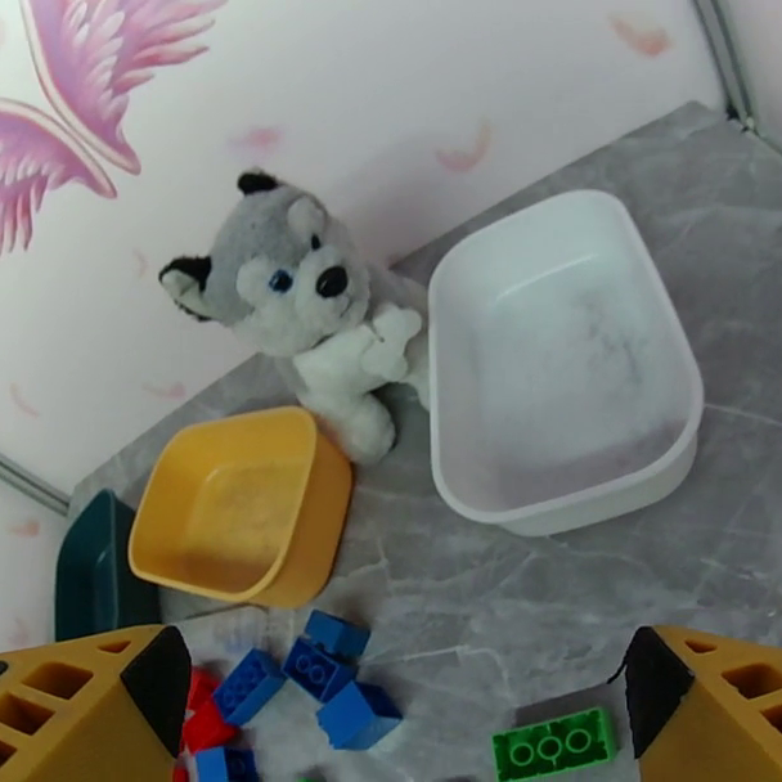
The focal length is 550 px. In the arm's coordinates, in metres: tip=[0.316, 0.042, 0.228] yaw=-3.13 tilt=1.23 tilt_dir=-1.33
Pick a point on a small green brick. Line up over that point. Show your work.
Small green brick: pixel (572, 742)
Where the gripper would land: (632, 705)
Gap right in the image ~ -0.030 m
Gap up in the image ~ -0.016 m
Image right, in the arm's axes = (cos(yaw), sin(yaw)) = (cos(-3.13), sin(-3.13)) = (-1.000, -0.012)
Image up, in the arm's axes = (-sin(yaw), cos(yaw)) = (0.012, -1.000)
Move = gap right * image right + gap up * image up = -0.030 * (-1.000, -0.012) + (-0.016) * (0.012, -1.000) = (0.030, 0.016) m
Target = tip + move = (0.316, 0.042) + (0.030, 0.016) = (0.346, 0.058) m
Length of the move = sqrt(0.030**2 + 0.016**2) = 0.034 m
Lined up before moving (within 0.02 m)? 0.034 >= 0.02, so no
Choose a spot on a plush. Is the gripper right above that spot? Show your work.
Plush: pixel (283, 278)
Where the gripper would land: (632, 705)
Gap right in the image ~ -0.117 m
Gap up in the image ~ 0.238 m
Image right, in the arm's axes = (cos(yaw), sin(yaw)) = (cos(-3.13), sin(-3.13)) = (-1.000, -0.012)
Image up, in the arm's axes = (-sin(yaw), cos(yaw)) = (0.012, -1.000)
Move = gap right * image right + gap up * image up = -0.117 * (-1.000, -0.012) + 0.238 * (0.012, -1.000) = (0.120, -0.237) m
Target = tip + move = (0.316, 0.042) + (0.120, -0.237) = (0.436, -0.195) m
Length of the move = sqrt(0.120**2 + (-0.237)**2) = 0.266 m
Lined up (within 0.02 m)? 0.266 >= 0.02, so no
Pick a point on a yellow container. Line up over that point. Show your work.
Yellow container: pixel (239, 520)
Where the gripper would land: (632, 705)
Gap right in the image ~ -0.330 m
Gap up in the image ~ 0.205 m
Image right, in the arm's axes = (cos(yaw), sin(yaw)) = (cos(-3.13), sin(-3.13)) = (-1.000, -0.012)
Image up, in the arm's axes = (-sin(yaw), cos(yaw)) = (0.012, -1.000)
Move = gap right * image right + gap up * image up = -0.330 * (-1.000, -0.012) + 0.205 * (0.012, -1.000) = (0.332, -0.201) m
Target = tip + move = (0.316, 0.042) + (0.332, -0.201) = (0.648, -0.159) m
Length of the move = sqrt(0.332**2 + (-0.201)**2) = 0.388 m
Lined up before moving (within 0.02 m)? 0.388 >= 0.02, so no
